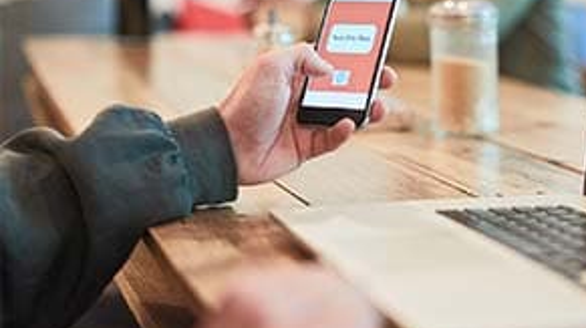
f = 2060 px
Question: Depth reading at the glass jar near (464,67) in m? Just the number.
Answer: 2.05

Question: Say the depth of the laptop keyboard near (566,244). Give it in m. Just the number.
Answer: 1.41

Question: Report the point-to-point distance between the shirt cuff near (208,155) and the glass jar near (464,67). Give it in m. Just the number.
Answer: 0.52

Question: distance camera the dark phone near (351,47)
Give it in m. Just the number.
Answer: 1.70

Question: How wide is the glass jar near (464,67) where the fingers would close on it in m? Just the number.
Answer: 0.06

